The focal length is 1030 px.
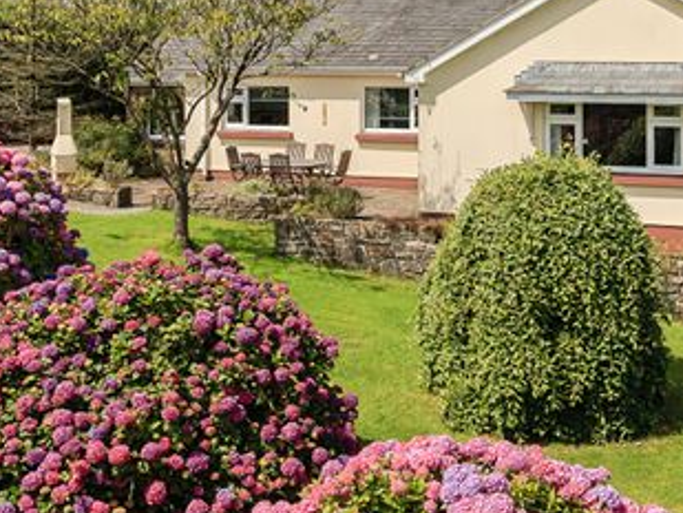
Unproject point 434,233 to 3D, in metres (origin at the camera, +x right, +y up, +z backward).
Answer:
(1.74, 0.44, -19.12)

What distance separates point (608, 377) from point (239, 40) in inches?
422

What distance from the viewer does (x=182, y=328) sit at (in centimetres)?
810

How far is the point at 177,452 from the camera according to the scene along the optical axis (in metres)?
7.48

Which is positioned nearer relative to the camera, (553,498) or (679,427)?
(553,498)

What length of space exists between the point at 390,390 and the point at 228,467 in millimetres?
5442

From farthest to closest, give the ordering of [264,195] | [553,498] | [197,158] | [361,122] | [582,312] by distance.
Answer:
1. [361,122]
2. [264,195]
3. [197,158]
4. [582,312]
5. [553,498]

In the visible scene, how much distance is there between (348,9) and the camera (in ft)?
103

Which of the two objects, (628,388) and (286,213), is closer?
(628,388)

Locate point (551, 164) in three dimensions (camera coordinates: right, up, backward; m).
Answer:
(2.45, 1.07, -11.84)

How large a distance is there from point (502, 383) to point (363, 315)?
550 cm

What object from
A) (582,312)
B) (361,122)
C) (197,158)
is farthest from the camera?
(361,122)

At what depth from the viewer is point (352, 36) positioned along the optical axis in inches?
1182

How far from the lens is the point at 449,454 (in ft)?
17.6

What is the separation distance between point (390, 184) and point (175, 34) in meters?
11.4

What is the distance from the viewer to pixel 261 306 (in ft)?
28.6

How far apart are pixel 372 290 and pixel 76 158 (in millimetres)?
13103

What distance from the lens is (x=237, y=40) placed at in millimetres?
19128

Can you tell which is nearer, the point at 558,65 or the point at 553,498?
the point at 553,498

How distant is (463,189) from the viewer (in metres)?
23.1

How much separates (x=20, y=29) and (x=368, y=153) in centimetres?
1188

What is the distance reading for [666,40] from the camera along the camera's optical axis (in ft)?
69.5

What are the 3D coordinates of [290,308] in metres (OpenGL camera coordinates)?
(-0.44, -0.45, -8.98)
